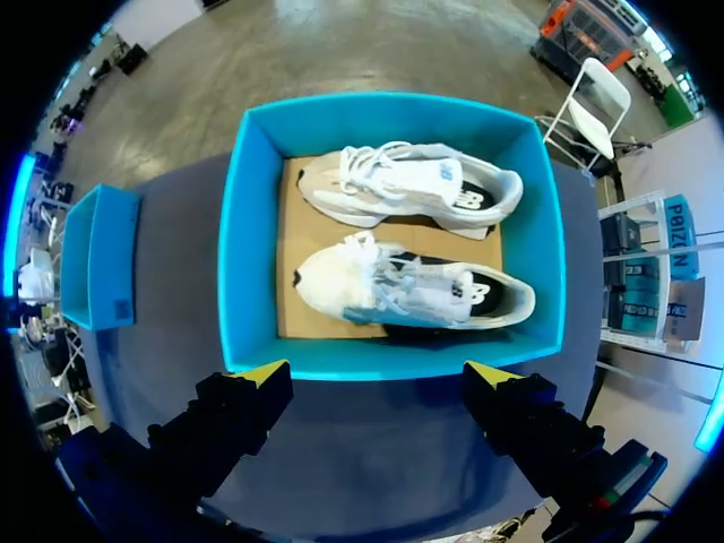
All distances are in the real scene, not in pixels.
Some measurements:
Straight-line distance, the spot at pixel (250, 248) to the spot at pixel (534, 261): 35.8 cm.
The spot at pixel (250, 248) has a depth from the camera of 25.2 cm.
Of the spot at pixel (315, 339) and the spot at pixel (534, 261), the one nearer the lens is the spot at pixel (534, 261).
